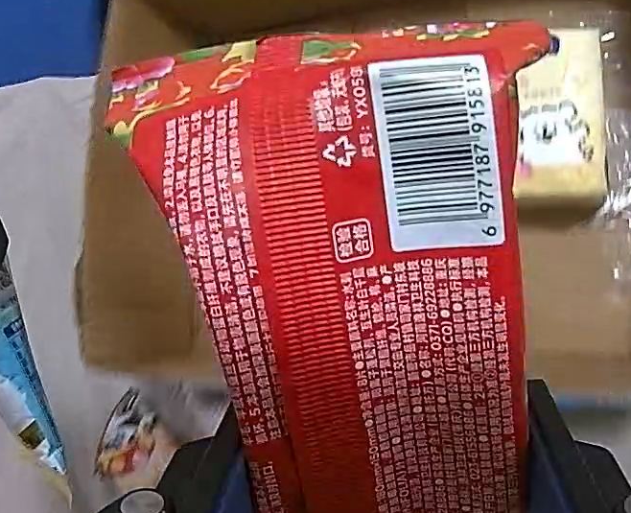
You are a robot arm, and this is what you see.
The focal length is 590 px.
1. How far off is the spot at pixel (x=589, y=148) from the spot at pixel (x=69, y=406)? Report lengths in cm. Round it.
41 centimetres
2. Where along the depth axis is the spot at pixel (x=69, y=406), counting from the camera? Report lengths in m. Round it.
0.43 metres
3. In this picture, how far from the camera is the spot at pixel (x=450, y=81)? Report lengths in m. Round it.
0.09 metres
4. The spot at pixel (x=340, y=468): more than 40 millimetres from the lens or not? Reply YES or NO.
YES
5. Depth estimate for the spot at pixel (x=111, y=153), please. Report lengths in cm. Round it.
33 centimetres
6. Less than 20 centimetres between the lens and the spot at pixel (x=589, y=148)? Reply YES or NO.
NO
